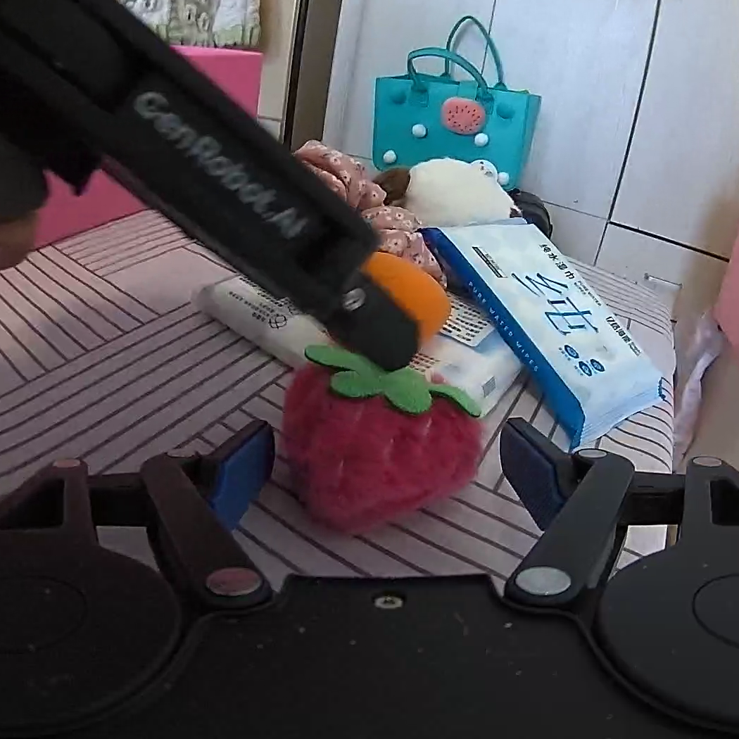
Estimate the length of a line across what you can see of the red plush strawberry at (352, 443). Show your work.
Real size ~ 5.5 cm
Edge pixels: (281, 424), (474, 476)
Size in pixels = sqrt((474 - 281)**2 + (476 - 424)**2) = 200 px
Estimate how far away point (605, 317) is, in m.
0.252
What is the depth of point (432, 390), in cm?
13.8
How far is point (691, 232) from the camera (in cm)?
103.9
